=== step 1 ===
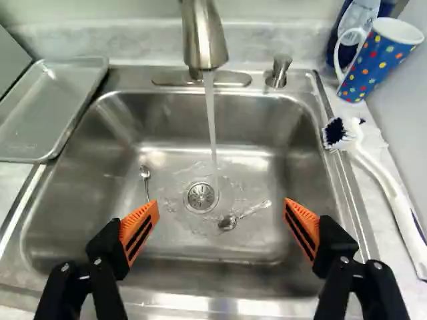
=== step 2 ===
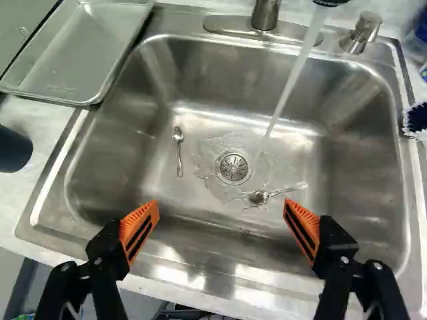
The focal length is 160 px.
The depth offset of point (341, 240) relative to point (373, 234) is -15.5 cm.
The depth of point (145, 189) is 44.8 cm.
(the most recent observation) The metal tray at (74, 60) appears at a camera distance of 33.1 cm.
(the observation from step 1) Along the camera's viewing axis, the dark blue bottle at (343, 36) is 33.6 cm out.
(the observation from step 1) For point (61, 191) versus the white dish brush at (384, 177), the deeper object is point (61, 191).
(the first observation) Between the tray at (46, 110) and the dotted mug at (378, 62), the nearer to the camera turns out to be the dotted mug.
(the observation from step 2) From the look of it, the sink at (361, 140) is 34.2 cm from the camera.
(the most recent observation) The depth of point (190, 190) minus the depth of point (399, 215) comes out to 23.1 cm.
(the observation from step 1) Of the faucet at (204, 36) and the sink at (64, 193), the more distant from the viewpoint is the sink.
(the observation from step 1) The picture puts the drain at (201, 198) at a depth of 50.9 cm.
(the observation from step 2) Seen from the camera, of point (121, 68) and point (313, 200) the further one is point (313, 200).
